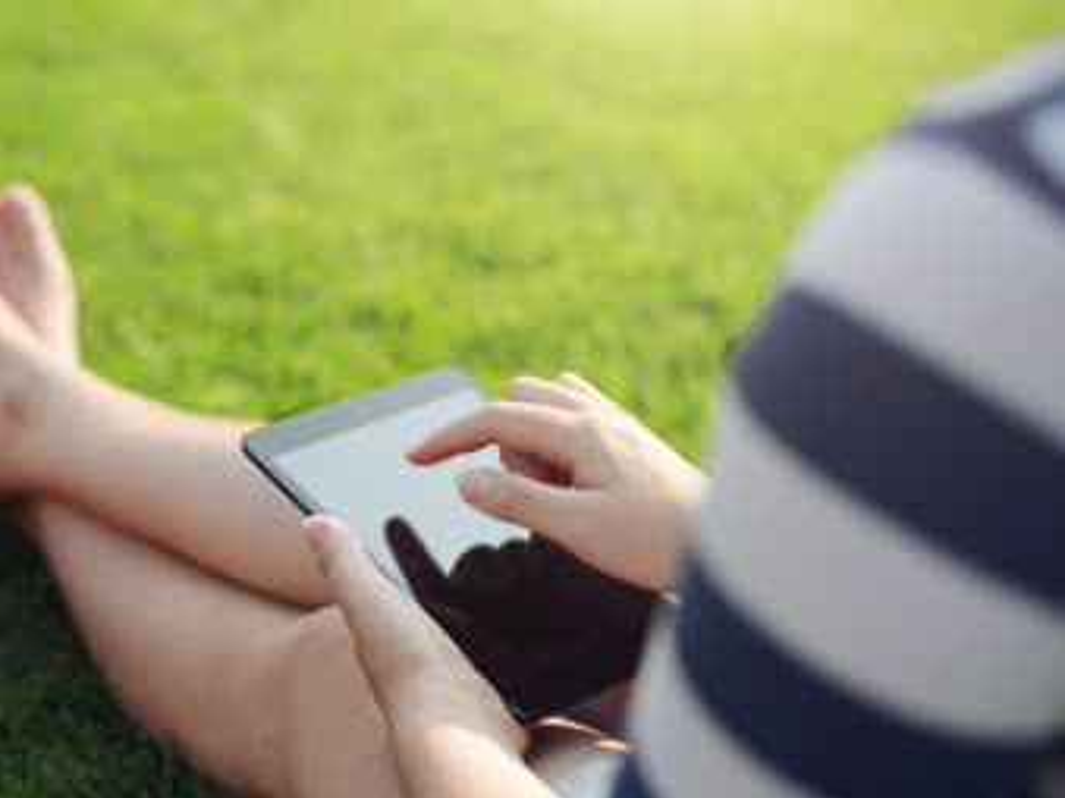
Operator: i need the depth for the digital tablet at (x=460, y=545)
I need it in centimetres. Roughly is fine. Say it as you would aloud.
Robot: ninety-three centimetres
Operator: How far away from the viewer does the spot at pixel (x=205, y=369) sit? I need it in centimetres. Roughly is fine. Say it as you would aloud.
Robot: one hundred thirty-three centimetres
Operator: how far between the spot at pixel (x=764, y=425) and the digital tablet at (x=460, y=545)
I need it in centimetres. Roughly is fine. Say it as you would aloud.
Robot: thirty-four centimetres
